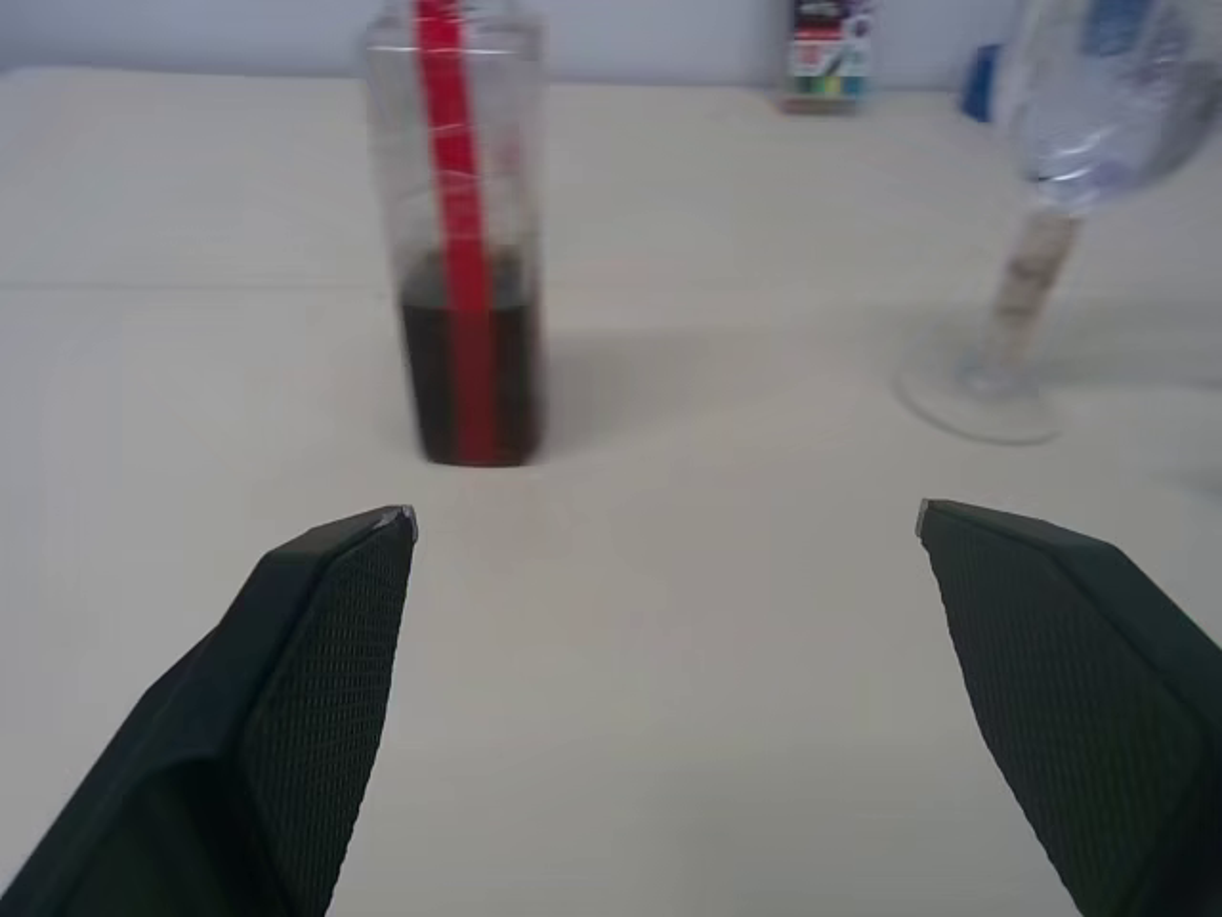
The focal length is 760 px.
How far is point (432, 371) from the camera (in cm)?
25.2
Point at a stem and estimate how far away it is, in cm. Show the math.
Location: (1051, 230)
Opposite edges: (1002, 281), (1046, 300)
Size in pixels = √((1046 - 1002)² + (300 - 281)²) = 48 px
True size ≈ 1.7 cm
Depth = focal length × true size / size in pixels = 760 × 1.7 / 48 = 26.9 cm
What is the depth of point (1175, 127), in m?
0.213
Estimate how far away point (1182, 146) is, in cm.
21.7
